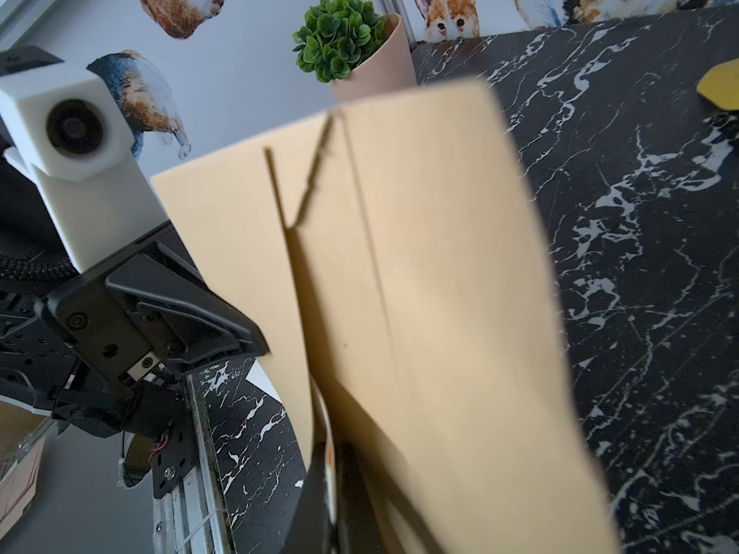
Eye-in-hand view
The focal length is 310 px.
**Question:** How far is the spot at pixel x=106, y=435 from the spot at pixel x=313, y=395 (mm)? Reply in plain English.
**Answer:** About 407mm, straight-line.

**Question:** What distance separates the spot at pixel x=106, y=435 from the camera (mm)? Reply in plain English.
**Answer:** That's 332mm.

**Question:** the depth at the spot at pixel x=61, y=467 (mm)? Reply in plain English.
**Answer:** Looks like 494mm.

